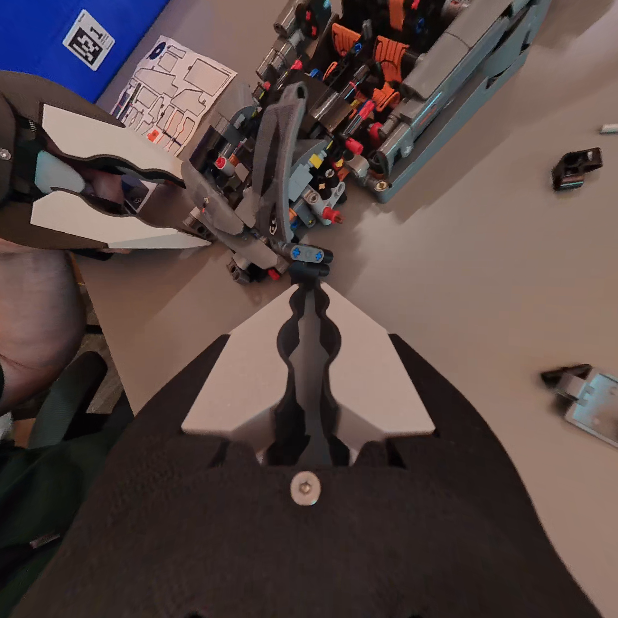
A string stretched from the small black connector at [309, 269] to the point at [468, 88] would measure 0.12 m.
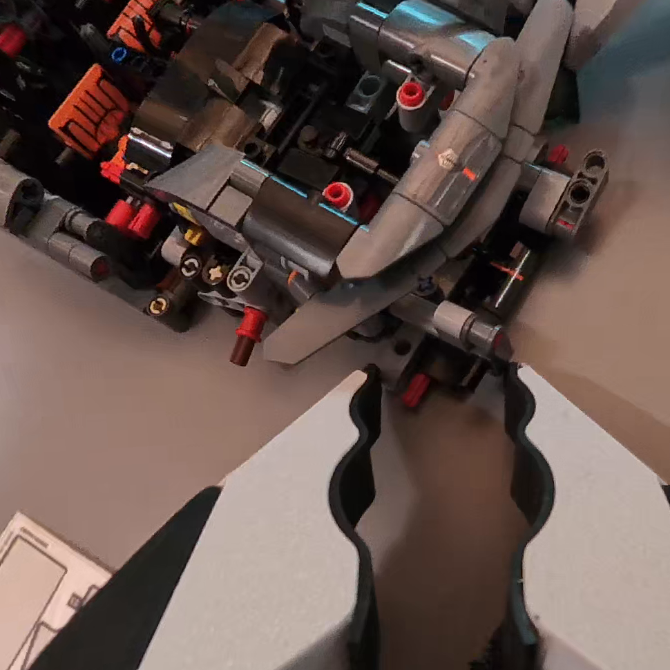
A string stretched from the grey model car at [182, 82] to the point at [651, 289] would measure 0.13 m.
